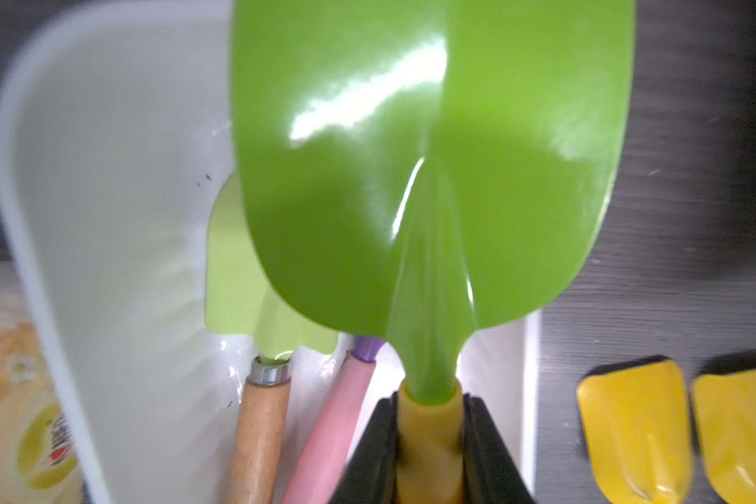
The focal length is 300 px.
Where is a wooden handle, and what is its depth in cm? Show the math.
Location: (259, 431)
Edges: (233, 449), (279, 457)
Size in pixels = sqrt((279 - 233)^2 + (457 - 449)^2) = 47 px
Physical size ≈ 2.2 cm
Depth = focal length * physical size / size in pixels = 300 * 2.2 / 47 = 14.0 cm
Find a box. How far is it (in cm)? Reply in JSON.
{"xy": [81, 176], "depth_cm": 10.4}
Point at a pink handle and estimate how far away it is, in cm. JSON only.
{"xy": [322, 443], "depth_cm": 15.4}
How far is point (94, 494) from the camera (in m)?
0.107
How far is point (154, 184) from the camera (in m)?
0.132
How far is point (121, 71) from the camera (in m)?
0.094
